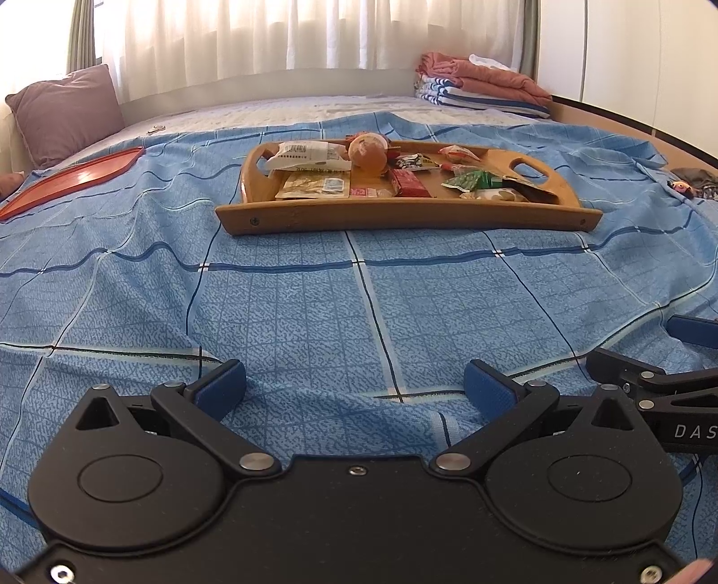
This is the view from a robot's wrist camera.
Of point <495, 356> and point <446, 222>, which one is farther from the camera?
Answer: Point <446, 222> is further.
Distance, the wooden tray near <404, 218> to point <620, 152>, in mm?
Answer: roughly 799 millimeters
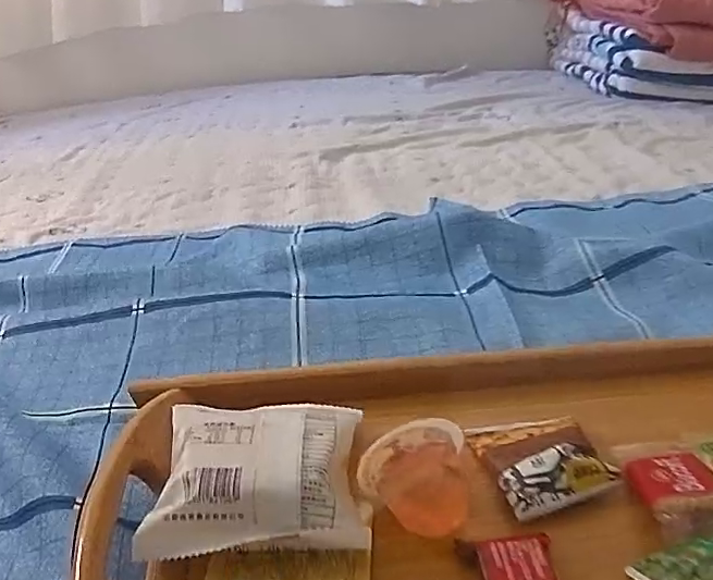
Of point <309, 556> and point <345, 31>, which one is farther from the camera?
Answer: Point <345, 31> is further.
Distance, the white packet near <257, 492> to the orange jelly cup near <420, 481>, in mm?
Answer: roughly 65 millimeters
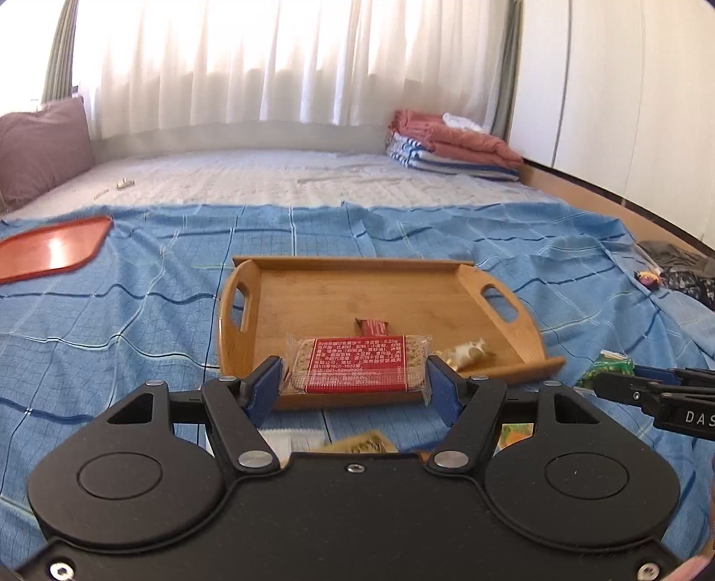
Of the red label near <358, 364> and point <353, 76>, which one is farther from the camera?
Answer: Point <353, 76> is further.
Distance, point <381, 351> to the red label near <358, 364>, in mm?
Answer: roughly 14 millimeters
